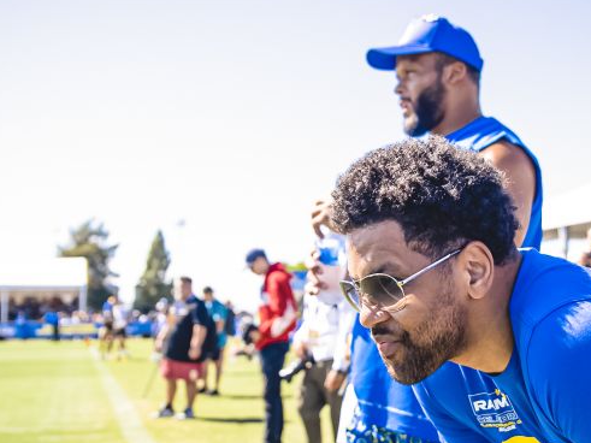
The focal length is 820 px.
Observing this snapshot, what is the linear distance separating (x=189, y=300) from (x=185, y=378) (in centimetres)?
115

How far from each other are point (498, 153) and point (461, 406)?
3.43ft

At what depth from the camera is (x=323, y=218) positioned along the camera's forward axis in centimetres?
293

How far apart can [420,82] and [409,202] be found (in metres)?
1.47

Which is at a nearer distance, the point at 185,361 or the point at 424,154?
the point at 424,154

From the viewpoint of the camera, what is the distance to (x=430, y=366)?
1.70 meters

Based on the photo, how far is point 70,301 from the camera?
199 ft

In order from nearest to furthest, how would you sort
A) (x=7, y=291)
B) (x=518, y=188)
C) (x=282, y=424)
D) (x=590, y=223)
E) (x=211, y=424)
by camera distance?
(x=518, y=188)
(x=282, y=424)
(x=211, y=424)
(x=590, y=223)
(x=7, y=291)

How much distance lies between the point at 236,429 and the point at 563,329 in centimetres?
1027

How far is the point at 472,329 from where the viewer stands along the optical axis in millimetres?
1683

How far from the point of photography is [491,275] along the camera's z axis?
169 centimetres

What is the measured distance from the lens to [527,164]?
273 cm

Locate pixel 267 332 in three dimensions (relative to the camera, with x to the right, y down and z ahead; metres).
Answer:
(-0.28, 1.22, 9.01)

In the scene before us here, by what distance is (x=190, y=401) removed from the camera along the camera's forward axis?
40.4 feet

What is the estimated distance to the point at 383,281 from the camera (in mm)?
1741

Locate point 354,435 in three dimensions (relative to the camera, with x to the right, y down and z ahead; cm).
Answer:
(22, 80, 302)

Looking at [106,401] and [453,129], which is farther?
[106,401]

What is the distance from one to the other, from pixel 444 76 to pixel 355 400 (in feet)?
4.15

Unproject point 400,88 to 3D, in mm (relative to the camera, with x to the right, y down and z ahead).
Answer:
(408, -509, 3162)

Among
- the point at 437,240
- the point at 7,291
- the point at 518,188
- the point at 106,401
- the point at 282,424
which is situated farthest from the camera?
the point at 7,291

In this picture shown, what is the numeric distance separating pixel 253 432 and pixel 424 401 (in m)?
9.23

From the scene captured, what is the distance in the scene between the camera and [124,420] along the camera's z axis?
1220 cm
